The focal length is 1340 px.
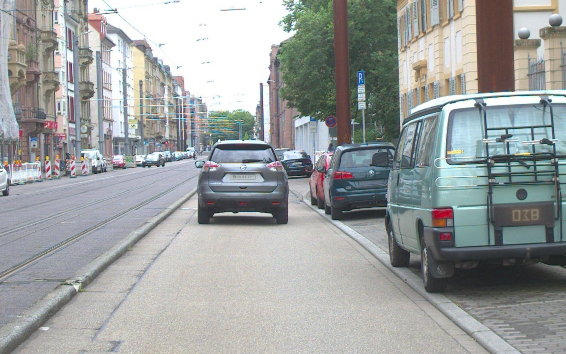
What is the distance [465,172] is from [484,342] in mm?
2640

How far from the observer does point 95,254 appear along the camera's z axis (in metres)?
18.2

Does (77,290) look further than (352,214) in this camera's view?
No

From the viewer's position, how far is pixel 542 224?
42.7 feet

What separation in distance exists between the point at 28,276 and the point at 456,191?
4.99 metres

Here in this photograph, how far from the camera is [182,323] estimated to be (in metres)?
11.7

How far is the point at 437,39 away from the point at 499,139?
34.5 meters

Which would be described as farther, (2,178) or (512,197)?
(2,178)

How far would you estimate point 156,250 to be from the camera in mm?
20268

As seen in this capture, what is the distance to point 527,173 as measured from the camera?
13051 mm

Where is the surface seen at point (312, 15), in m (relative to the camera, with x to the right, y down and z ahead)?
(1.37, -7.42, 62.21)

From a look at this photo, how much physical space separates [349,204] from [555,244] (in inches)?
600

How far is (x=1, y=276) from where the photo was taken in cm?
1505

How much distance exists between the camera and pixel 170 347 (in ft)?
34.1

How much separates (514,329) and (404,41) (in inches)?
1999

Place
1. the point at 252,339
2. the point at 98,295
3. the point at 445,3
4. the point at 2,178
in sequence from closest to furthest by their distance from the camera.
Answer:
1. the point at 252,339
2. the point at 98,295
3. the point at 445,3
4. the point at 2,178

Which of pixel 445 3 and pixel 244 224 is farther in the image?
pixel 445 3

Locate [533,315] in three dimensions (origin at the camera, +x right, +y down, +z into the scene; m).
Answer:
(2.25, 1.24, 12.14)

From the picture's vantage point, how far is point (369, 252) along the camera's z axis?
65.1 feet

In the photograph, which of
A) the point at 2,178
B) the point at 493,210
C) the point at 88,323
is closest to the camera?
the point at 88,323

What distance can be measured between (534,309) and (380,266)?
5.19 m

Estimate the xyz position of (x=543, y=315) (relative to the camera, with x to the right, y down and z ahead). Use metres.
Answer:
(2.31, 1.22, 12.01)

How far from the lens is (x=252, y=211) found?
26.1 m
